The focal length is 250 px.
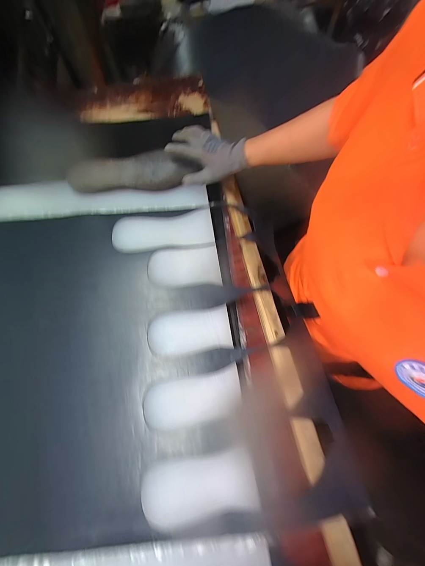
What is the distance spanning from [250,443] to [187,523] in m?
0.131

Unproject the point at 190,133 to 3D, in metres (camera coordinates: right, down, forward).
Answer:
(-0.046, -0.309, 0.515)

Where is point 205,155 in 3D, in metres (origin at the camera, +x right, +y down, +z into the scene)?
(-0.013, -0.257, 0.499)

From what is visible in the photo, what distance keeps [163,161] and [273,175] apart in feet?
1.263

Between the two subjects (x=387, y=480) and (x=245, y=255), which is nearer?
(x=245, y=255)

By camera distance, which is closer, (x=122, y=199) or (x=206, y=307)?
(x=206, y=307)

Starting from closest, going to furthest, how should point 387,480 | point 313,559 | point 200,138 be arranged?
point 313,559
point 200,138
point 387,480

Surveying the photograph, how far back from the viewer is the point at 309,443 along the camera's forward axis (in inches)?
15.06

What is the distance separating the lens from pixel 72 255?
48.5 cm

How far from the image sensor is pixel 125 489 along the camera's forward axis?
357mm

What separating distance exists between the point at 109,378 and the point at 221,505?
0.247m

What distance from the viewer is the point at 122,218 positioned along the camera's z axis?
0.520 meters

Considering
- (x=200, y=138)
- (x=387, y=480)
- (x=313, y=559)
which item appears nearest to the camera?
(x=313, y=559)

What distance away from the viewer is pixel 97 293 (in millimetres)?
451

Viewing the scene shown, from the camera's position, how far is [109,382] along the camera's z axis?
40.4 centimetres

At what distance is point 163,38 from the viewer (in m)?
1.225

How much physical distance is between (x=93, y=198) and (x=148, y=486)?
53.2 cm

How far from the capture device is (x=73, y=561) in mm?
323

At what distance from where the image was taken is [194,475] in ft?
1.195

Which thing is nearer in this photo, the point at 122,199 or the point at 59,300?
the point at 59,300

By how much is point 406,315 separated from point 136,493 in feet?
1.360

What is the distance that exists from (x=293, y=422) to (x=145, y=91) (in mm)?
938

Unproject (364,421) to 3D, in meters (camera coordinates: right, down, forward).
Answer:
(0.863, 0.786, 1.409)
